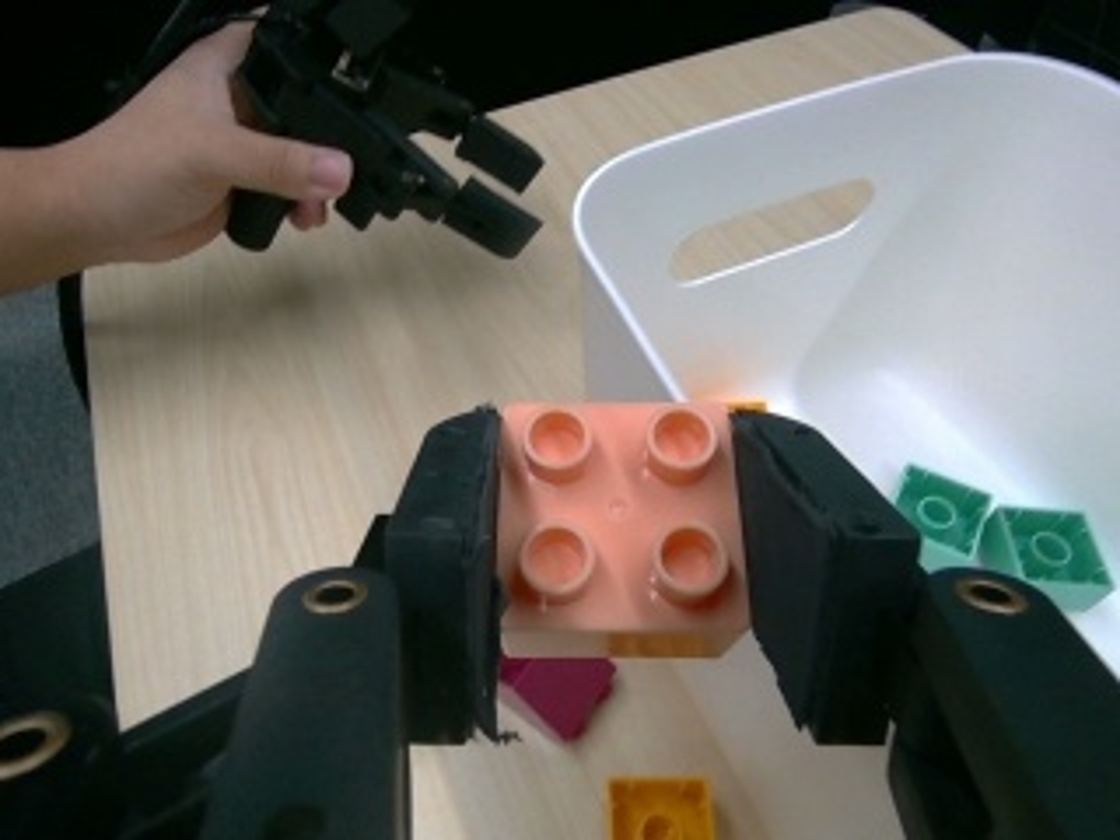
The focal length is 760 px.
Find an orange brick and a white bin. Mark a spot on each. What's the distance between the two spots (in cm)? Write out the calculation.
Orange brick: pixel (617, 509), depth ≈ 10.1 cm
White bin: pixel (1020, 337), depth ≈ 28.5 cm
Difference in the image plane ≈ 17.4 cm
Depth difference = 28.5 - 10.1 = 18.4 cm
Straight-line distance = √(difference in the image plane² + depth difference²) = √(17.4² + 18.4²) = 25.3 cm
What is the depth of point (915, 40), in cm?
54.2
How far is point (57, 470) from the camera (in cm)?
109.9
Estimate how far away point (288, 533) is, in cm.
31.9
